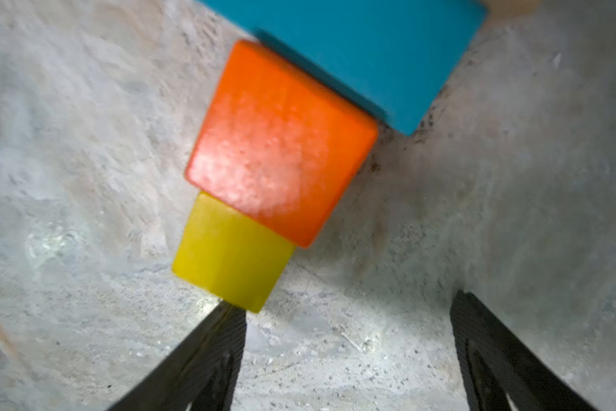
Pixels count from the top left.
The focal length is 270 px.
The horizontal offset in the image from the tool tip to the yellow cube @ (232, 255) is 3.1 cm to the left.
From the hand camera's perspective, the yellow cube @ (232, 255) is offset from the gripper centerline by 3.7 cm up.
Centering the claw on the orange cube @ (286, 140) means moving it 1.2 cm to the left and 6.9 cm up.
